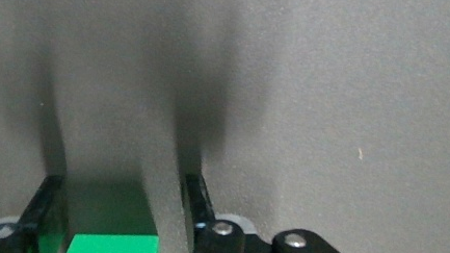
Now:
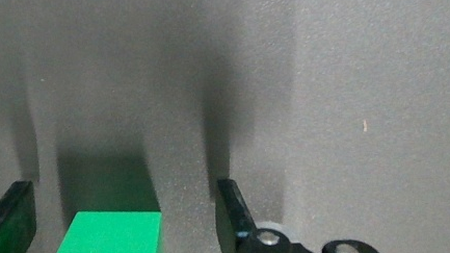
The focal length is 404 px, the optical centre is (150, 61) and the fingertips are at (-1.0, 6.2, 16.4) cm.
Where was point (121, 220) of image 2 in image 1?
[119, 244]
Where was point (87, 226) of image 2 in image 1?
[85, 249]
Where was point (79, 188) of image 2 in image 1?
[77, 214]
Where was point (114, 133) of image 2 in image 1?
[113, 157]
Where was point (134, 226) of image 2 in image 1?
[132, 250]
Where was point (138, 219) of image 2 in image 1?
[136, 243]
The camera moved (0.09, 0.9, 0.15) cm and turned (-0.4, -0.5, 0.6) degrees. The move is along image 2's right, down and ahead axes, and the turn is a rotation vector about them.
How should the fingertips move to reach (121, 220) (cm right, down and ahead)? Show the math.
Same point in image 1: (119, 244)
Lens distortion: small
With the camera's turn undone = (119, 244) rotated by (0.4, 0.5, -0.6) degrees = (125, 241)
Parallax in y = 241 - 220 = 21 px
Pixels from centre = 241 - 61 = 180 px
Depth = (focal length * move down - pixels from centre * move ahead) / parallax = (404 * 0.9 - 180 * 0.15) / 21 = (363.6 - 27) / 21 = 336.6 / 21 = 16.0 cm
Right of the camera = (x - centre x) * depth / focal length = (121 - 150) * 16.0 / 404 = -1.1 cm
Down from the camera = (y - centre y) * depth / focal length = (220 - 61) * 16.0 / 404 = 6.3 cm
Offset = (right, down, depth) - fingertips = (-1.1, 6.3, 16.0) - (-1.0, 6.2, 16.4) = (-0.1, 0.1, -0.4) cm
Between the fingers? yes
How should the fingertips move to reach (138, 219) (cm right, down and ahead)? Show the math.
Same point in image 1: (136, 243)
Lens distortion: small
With the camera's turn undone = (136, 243) rotated by (0.4, 0.5, -0.6) degrees = (141, 240)
Parallax in y = 240 - 219 = 21 px
Pixels from centre = 240 - 61 = 179 px
Depth = (focal length * move down - pixels from centre * move ahead) / parallax = (404 * 0.9 - 179 * 0.15) / 21 = (363.6 - 26.85) / 21 = 336.75 / 21 = 16.0 cm
Right of the camera = (x - centre x) * depth / focal length = (138 - 150) * 16.0 / 404 = -0.5 cm
Down from the camera = (y - centre y) * depth / focal length = (219 - 61) * 16.0 / 404 = 6.3 cm
Offset = (right, down, depth) - fingertips = (-0.5, 6.3, 16.0) - (-1.0, 6.2, 16.4) = (0.5, 0.1, -0.4) cm
Between the fingers? yes
